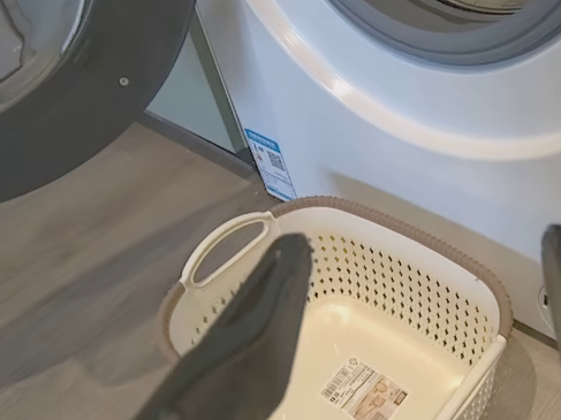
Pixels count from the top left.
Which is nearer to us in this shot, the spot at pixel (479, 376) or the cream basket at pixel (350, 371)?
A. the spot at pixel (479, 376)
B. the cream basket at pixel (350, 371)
A

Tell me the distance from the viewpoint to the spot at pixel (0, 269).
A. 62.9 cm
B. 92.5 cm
B

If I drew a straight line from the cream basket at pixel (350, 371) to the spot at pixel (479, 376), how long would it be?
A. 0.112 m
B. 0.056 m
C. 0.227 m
C

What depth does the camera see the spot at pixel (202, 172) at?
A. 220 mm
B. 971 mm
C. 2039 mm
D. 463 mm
B

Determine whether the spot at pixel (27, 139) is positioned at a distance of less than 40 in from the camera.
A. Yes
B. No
A

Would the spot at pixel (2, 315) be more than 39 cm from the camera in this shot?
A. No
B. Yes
B

